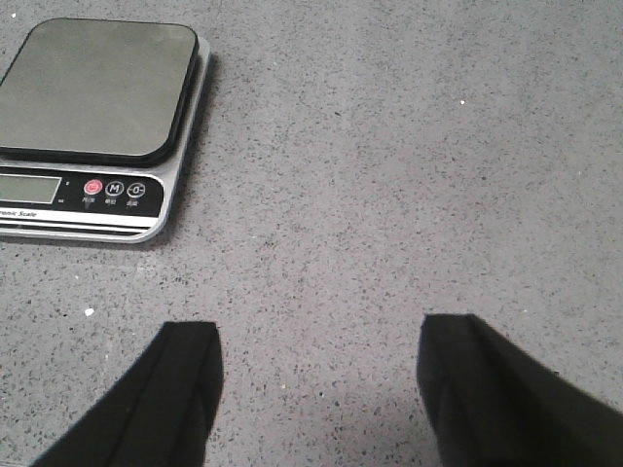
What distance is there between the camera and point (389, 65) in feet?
1.395

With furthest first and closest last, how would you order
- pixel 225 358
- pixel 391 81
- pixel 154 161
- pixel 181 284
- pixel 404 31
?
pixel 404 31 → pixel 391 81 → pixel 154 161 → pixel 181 284 → pixel 225 358

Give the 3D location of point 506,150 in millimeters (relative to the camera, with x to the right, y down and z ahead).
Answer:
(154, -56, 375)

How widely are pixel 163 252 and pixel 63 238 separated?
6.1 cm

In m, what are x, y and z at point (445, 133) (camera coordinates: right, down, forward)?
(0.109, -0.071, 0.384)

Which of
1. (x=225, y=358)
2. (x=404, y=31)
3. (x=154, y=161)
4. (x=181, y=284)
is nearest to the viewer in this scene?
(x=225, y=358)

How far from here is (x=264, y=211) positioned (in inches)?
13.45

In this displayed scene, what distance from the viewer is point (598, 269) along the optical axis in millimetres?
322

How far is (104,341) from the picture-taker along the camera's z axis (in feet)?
0.954

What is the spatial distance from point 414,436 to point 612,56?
0.383m

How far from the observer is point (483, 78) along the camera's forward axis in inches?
16.45

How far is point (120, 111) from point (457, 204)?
0.820 feet

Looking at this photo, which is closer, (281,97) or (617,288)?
(617,288)

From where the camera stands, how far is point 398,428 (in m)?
0.268

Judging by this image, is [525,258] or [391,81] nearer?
[525,258]

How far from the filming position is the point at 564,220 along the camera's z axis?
34.2 cm

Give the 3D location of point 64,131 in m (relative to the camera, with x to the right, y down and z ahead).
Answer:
(-0.167, -0.062, 0.332)

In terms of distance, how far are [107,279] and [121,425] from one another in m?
0.257

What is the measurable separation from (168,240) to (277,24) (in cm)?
24.3

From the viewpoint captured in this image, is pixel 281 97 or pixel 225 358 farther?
pixel 281 97

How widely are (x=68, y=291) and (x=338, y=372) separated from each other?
0.178 m

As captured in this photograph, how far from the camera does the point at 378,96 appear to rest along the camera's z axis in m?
0.404

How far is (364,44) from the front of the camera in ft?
1.443
